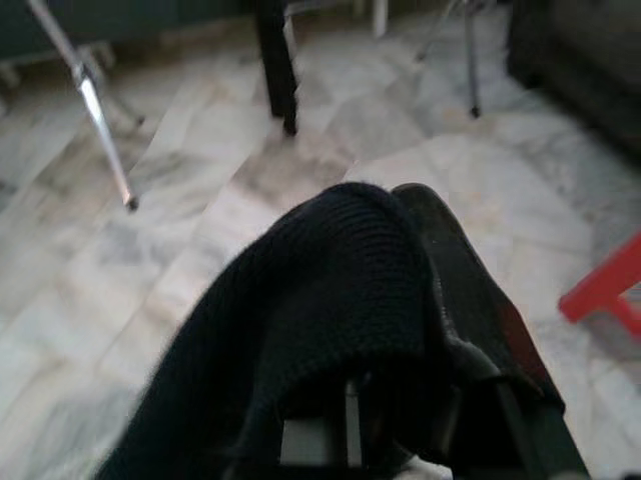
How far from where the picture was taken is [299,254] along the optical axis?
6.3cm

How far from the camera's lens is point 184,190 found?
3.536 ft

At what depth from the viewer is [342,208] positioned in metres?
0.063

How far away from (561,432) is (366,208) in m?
0.047

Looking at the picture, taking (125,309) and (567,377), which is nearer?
(567,377)

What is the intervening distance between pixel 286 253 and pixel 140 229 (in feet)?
3.390

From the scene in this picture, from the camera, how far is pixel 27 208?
1.089 metres

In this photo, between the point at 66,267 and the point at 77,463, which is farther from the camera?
the point at 66,267

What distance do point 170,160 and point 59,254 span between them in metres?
0.384

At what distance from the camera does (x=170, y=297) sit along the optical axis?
0.867 meters

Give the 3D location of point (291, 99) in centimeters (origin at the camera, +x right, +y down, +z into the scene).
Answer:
(-7.5, -37.3, 109.8)

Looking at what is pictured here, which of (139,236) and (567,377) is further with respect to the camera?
(139,236)

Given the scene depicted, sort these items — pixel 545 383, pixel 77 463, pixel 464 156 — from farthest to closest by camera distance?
pixel 464 156
pixel 77 463
pixel 545 383

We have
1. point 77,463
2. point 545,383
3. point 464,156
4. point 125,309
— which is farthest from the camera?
point 464,156

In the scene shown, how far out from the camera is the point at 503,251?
0.863 m

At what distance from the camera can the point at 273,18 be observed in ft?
3.085

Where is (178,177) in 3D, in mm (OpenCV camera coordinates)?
(-389, -162, 1113)

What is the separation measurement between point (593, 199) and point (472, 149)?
307 mm

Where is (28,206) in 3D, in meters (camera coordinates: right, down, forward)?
(-0.794, -0.081, 1.094)

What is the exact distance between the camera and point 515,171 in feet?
3.295

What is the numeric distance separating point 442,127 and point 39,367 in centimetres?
112.4

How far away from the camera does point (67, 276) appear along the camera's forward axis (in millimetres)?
927

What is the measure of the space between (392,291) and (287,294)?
0.016 metres
